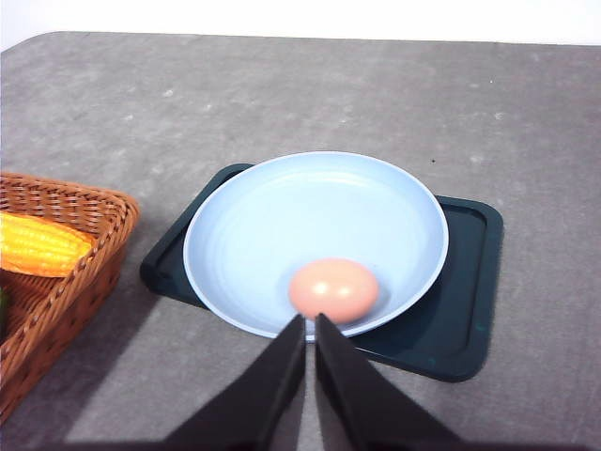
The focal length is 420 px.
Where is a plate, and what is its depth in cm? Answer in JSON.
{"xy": [299, 209], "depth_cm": 37.6}
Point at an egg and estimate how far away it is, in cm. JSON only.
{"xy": [336, 288], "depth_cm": 26.8}
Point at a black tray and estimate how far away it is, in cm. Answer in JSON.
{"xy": [437, 340], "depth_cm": 27.9}
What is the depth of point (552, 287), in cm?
30.3
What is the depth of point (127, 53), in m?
0.72
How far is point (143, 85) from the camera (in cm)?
61.8
